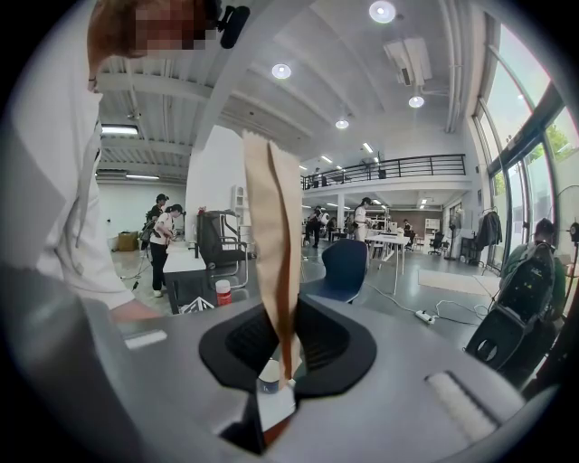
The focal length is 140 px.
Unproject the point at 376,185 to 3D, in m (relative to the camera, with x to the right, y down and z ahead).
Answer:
(3.368, -1.697, 4.947)

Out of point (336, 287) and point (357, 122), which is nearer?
point (336, 287)

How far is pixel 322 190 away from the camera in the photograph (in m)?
6.673

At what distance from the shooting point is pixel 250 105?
431.5 cm

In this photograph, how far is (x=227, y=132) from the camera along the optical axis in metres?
3.241

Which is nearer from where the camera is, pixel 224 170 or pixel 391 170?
pixel 224 170

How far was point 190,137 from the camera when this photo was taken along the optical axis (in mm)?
2127

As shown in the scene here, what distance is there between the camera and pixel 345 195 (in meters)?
6.326

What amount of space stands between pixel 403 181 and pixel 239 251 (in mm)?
5714

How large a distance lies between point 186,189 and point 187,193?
0.305 feet

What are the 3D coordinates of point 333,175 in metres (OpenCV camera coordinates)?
(2.018, -2.658, 6.642)

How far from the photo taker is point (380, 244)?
3282 millimetres

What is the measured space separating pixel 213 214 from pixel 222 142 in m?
2.326

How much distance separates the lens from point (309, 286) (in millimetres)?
1076

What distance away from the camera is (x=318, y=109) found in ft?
15.148

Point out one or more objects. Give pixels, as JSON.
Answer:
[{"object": "flat folded brown filter", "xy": [274, 236]}]

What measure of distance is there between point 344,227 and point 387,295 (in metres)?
4.623

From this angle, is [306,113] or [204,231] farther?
[306,113]
